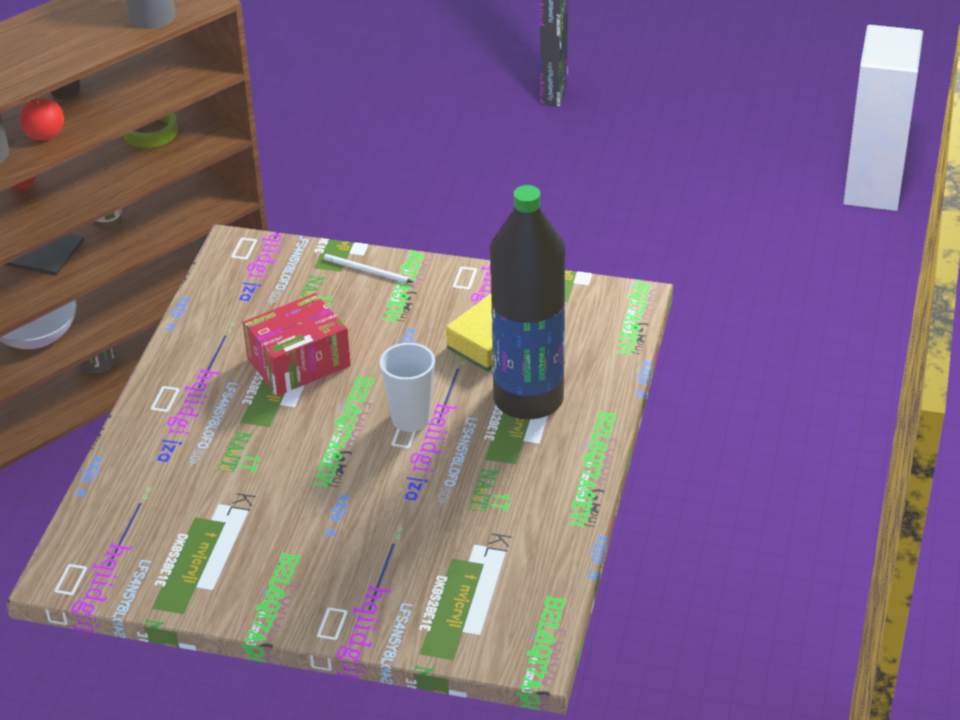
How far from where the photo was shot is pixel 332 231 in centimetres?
403.9

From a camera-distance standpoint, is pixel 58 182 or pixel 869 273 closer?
pixel 58 182

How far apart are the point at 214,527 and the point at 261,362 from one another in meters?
0.259

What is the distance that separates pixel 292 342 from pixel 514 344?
289 millimetres

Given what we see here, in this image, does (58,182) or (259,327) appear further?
(58,182)

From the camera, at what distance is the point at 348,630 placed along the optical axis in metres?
2.179

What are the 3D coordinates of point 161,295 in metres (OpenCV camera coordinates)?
(-0.587, -0.119, 3.660)

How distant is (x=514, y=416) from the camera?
242.7 centimetres

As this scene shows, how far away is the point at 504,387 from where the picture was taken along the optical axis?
7.893 ft

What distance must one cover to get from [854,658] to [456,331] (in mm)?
1056

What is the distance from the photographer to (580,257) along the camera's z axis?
3958 mm

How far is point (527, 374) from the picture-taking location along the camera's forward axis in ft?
7.797

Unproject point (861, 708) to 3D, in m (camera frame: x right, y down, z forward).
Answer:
(0.455, 0.415, 2.366)

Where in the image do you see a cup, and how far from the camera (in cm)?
(408, 384), 235.1 cm

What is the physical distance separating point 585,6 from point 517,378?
2445mm

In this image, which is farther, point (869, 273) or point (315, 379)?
point (869, 273)

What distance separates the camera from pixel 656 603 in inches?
128.70

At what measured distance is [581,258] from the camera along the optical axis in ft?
12.977

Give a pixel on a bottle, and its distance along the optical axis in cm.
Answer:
(527, 311), 231.1 cm
